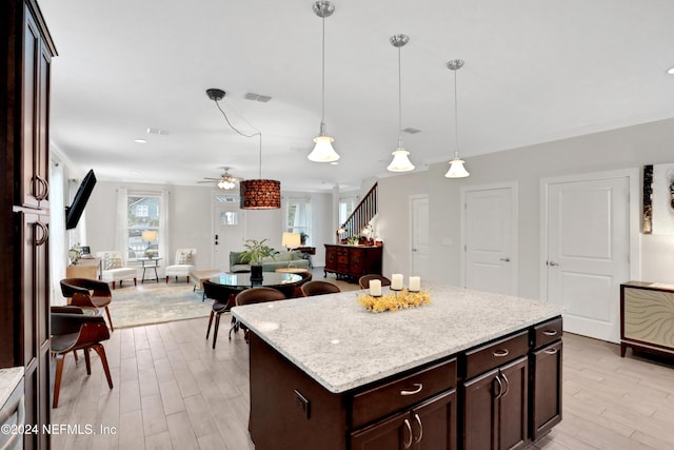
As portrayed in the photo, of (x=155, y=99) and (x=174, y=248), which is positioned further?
(x=174, y=248)

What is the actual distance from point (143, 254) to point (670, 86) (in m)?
9.76

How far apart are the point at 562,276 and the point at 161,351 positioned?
488 cm

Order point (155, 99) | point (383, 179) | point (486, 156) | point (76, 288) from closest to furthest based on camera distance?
point (155, 99) < point (76, 288) < point (486, 156) < point (383, 179)

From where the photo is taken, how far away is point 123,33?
2064 mm

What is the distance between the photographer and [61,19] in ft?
6.32

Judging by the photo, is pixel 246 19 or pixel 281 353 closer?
pixel 281 353

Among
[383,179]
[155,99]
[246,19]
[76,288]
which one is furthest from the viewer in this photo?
[383,179]

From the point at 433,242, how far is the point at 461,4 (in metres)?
4.58

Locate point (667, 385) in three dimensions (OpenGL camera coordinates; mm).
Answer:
(2845, -1379, -2910)

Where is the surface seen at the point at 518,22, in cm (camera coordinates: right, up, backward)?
(107, 119, -198)

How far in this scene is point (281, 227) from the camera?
1040cm

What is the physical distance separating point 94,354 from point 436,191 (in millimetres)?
5302

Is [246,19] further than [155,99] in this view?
No

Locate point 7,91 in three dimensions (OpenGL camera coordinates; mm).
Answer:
(-1161, 472, -1191)

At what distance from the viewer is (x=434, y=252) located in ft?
19.6

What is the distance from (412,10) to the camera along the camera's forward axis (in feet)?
6.12

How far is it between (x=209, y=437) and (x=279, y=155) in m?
4.28

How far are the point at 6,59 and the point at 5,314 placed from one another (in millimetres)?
908

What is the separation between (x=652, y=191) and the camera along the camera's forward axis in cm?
352

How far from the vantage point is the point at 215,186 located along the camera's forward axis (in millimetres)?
9164

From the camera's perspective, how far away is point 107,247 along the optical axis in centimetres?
813

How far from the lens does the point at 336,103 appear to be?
3293mm
